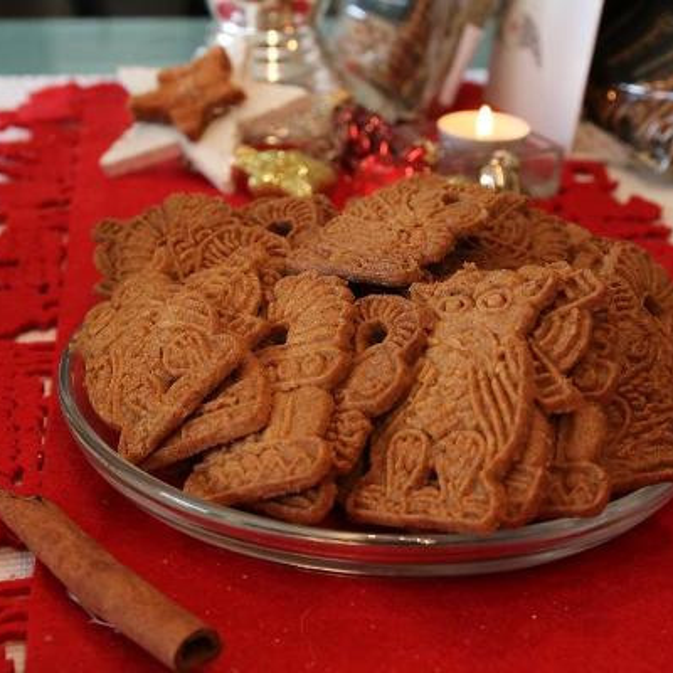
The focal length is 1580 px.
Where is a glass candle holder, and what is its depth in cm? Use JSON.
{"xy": [498, 152], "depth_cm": 70.2}
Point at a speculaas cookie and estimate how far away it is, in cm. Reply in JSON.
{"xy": [461, 406], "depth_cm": 42.8}
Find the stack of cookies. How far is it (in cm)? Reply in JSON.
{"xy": [389, 357], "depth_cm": 44.0}
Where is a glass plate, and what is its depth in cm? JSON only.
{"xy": [376, 545], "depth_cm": 41.1}
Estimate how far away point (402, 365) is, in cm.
43.5
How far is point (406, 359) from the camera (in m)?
0.439
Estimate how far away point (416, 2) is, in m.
0.799
